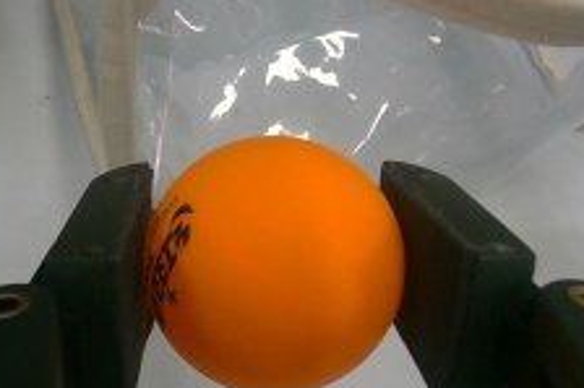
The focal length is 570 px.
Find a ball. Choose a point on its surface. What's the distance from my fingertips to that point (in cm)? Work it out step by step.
Where the fingertips would meet: pixel (270, 254), depth ≈ 11.2 cm
Ball: pixel (275, 264), depth ≈ 8.3 cm
Ahead = object depth − fingertip depth = 8.3 − 11.2 = -2.9 cm
Right of the fingertips ≈ -0.2 cm
Down from the fingertips ≈ 0.0 cm
Straight-line distance = √(ahead² + right² + down²) = √((-2.9)² + (-0.2)² + 0.0²) = 2.9 cm
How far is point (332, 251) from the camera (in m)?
0.083
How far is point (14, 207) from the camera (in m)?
0.304
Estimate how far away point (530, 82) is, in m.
0.301
